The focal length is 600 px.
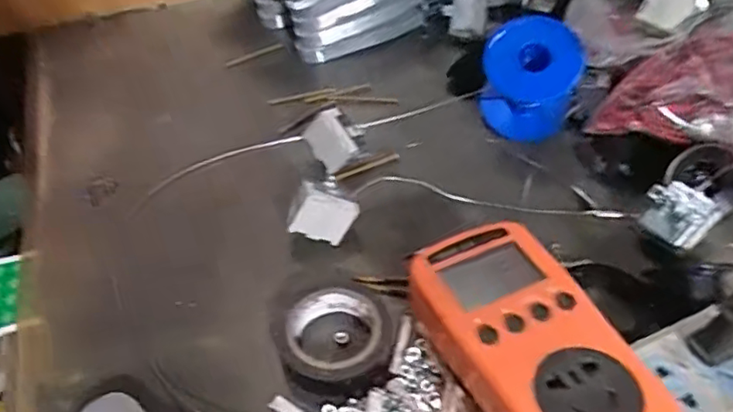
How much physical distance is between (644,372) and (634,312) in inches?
4.81

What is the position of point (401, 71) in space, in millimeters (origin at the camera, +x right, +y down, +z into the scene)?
(32, -125, 557)

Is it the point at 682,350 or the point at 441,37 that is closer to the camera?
the point at 682,350

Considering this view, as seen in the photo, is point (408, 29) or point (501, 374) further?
point (408, 29)

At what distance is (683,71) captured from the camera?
391mm

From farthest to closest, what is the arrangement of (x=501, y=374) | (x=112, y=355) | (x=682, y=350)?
1. (x=112, y=355)
2. (x=682, y=350)
3. (x=501, y=374)

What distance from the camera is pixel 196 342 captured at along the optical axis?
0.340 meters

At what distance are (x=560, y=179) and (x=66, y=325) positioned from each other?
1.083 ft

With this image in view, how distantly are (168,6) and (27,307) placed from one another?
0.366 m

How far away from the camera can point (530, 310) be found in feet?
0.883

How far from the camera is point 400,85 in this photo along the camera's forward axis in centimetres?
54.7

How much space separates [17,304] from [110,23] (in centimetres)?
31.8

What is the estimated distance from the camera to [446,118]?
470 millimetres

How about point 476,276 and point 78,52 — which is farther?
point 78,52

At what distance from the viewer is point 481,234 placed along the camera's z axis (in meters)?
0.307

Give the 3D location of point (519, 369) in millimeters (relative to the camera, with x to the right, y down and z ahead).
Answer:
(64, 68, 249)

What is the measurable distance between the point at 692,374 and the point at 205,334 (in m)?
0.255

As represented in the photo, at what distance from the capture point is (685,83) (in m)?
0.378

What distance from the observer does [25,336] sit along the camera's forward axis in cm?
34.9

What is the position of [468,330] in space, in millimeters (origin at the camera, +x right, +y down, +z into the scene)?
(45, 55, 263)

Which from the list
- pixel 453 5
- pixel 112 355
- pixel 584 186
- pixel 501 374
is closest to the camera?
pixel 501 374

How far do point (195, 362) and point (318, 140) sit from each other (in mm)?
183

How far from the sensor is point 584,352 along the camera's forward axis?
0.253 meters
